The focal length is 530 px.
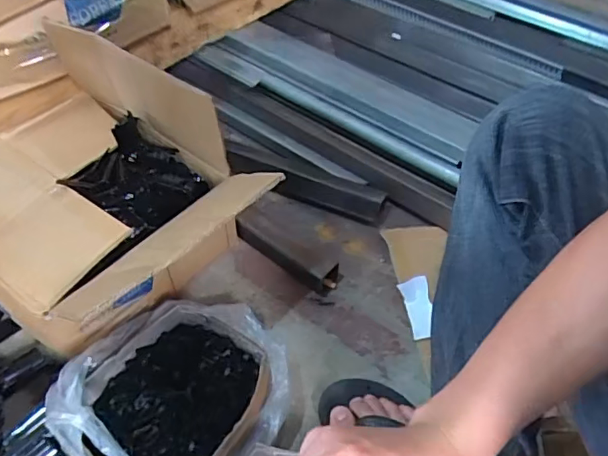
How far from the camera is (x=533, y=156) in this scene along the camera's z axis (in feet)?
1.356

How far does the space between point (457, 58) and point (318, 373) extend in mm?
640

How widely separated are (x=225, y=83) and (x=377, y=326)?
53.9cm

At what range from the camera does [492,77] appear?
961 mm

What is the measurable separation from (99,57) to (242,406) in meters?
0.489

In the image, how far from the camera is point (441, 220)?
2.683ft

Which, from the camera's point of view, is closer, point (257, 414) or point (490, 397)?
point (490, 397)

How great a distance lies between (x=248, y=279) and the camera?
764 mm

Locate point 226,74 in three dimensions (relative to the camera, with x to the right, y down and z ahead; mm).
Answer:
(-143, -285, 987)

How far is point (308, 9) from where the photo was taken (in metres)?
1.112

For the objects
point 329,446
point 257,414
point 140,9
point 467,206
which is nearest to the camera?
point 329,446

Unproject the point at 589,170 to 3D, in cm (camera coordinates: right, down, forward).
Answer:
(21.5, -4.3, 40.3)

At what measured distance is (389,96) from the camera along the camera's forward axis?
0.927 meters

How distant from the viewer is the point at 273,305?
0.744 metres

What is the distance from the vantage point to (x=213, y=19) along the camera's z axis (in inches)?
39.16

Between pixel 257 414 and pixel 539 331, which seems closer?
pixel 539 331

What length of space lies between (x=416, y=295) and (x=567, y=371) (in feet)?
1.289

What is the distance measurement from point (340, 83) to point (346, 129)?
0.101m

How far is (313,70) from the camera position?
977 millimetres

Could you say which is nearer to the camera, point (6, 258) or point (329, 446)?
point (329, 446)

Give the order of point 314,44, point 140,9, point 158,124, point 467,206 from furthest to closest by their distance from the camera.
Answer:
point 314,44 → point 140,9 → point 158,124 → point 467,206

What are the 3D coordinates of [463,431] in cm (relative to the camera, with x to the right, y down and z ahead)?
(9.2, 11.7, 31.0)

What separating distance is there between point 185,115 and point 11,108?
33.4 cm
